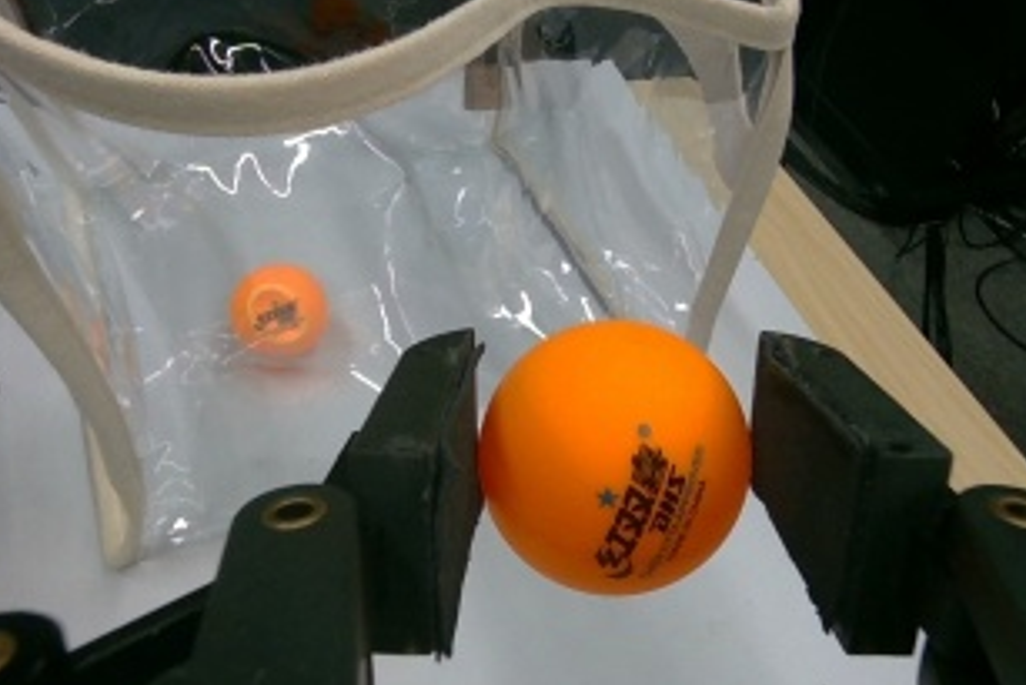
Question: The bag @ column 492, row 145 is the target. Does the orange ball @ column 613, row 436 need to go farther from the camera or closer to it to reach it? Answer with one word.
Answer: farther

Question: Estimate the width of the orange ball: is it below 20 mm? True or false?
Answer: false

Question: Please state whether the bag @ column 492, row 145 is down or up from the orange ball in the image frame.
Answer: up

